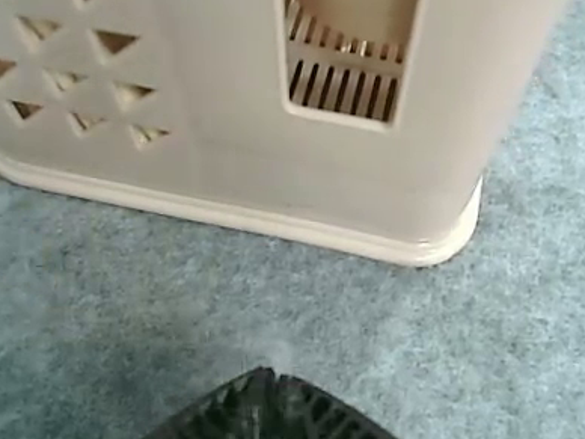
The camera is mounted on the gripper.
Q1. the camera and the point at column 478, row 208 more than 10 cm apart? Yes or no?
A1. yes

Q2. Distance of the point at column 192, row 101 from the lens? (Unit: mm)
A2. about 148 mm

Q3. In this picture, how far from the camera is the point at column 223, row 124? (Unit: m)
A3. about 0.153 m

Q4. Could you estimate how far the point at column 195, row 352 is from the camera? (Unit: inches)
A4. about 6.8 in

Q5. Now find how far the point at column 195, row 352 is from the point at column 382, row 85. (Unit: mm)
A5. about 83 mm

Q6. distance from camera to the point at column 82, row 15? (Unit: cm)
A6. about 13.3 cm

